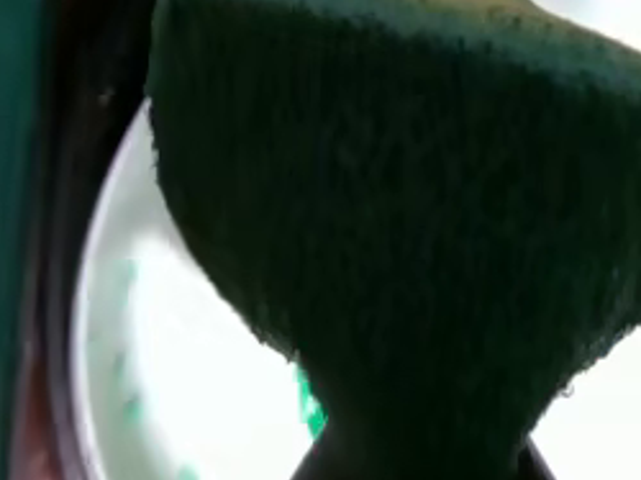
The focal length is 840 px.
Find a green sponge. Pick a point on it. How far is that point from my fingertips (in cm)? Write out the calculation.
Where the fingertips would meet: at (411, 443), depth ≈ 9.5 cm
Green sponge: at (457, 183), depth ≈ 6.9 cm
Forward = object depth - fingertip depth = 6.9 - 9.5 = -2.6 cm
Right of the fingertips ≈ 0.4 cm
Down from the fingertips ≈ -3.1 cm
Distance = sqrt(forward^2 + right^2 + down^2) = sqrt((-2.6)^2 + 0.4^2 + (-3.1)^2) = 4.1 cm
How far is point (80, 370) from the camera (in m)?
0.159
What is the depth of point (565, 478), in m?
0.202
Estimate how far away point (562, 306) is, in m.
0.071
